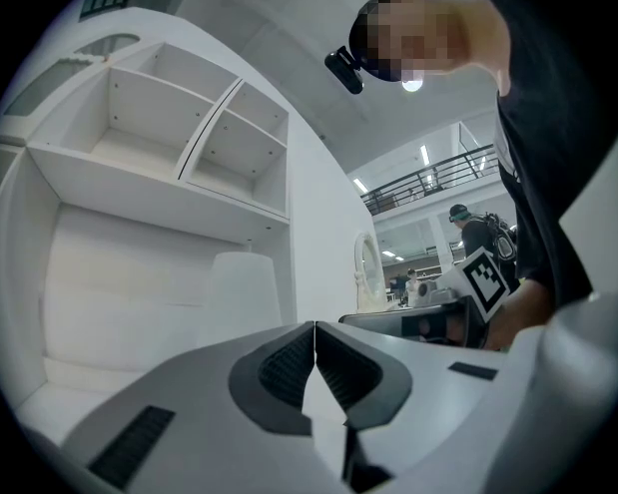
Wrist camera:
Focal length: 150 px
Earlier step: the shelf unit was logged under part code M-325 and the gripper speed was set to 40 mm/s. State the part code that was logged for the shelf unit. The shelf unit was logged under part code M-325.
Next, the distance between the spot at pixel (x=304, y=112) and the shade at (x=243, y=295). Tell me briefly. Best guess: 558.7 centimetres.
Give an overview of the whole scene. A gripper with dark, ridged fingers is in front of a white shelving unit with empty compartments and a white lampshade. A person in dark clothing with a blurred face leans in at the right. Behind them is a large indoor space with other people, an oval mirror and an upper level with a dark railing.
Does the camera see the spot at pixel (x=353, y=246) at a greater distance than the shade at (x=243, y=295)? Yes.
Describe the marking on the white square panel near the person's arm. Black-and-white square fiducial-style pattern
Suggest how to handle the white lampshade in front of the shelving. Grip it gently to avoid denting it
